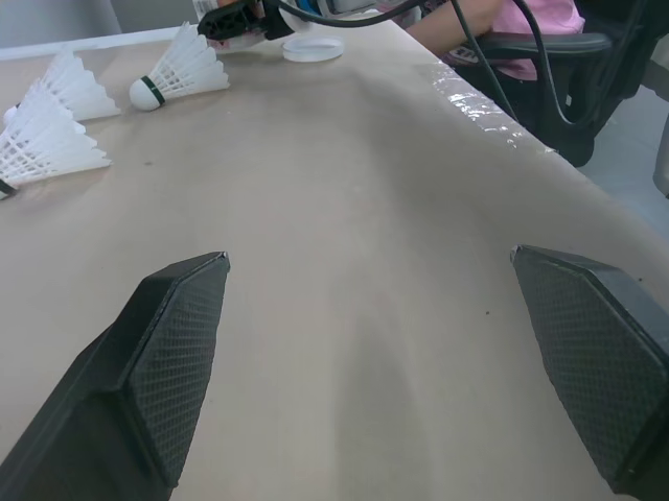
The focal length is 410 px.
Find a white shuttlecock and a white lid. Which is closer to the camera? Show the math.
White shuttlecock: pixel (43, 146), depth: about 25.0 cm
White lid: pixel (303, 49), depth: about 45.6 cm
Compare the depths: 25.0 < 45.6
Answer: white shuttlecock
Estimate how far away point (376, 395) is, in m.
0.141
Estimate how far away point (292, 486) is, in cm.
12.0
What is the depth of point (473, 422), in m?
0.130
